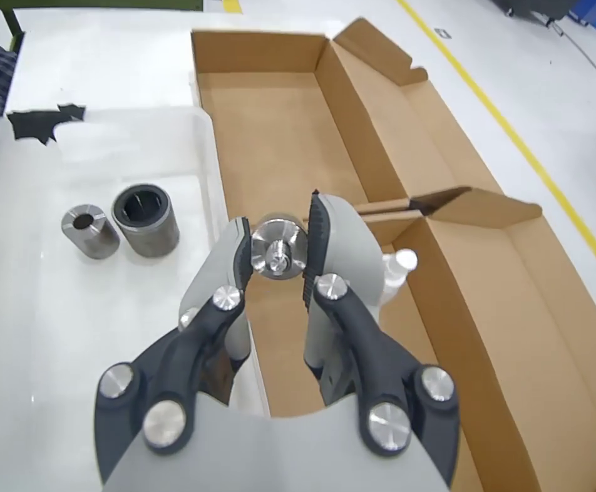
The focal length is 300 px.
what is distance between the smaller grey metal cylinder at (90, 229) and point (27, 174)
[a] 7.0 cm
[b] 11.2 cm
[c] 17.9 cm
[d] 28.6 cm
b
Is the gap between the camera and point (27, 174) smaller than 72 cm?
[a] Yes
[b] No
a
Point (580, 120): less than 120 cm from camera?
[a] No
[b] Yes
a
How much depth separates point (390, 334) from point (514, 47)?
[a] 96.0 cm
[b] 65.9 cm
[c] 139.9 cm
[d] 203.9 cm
d
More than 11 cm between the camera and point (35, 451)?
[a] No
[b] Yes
b
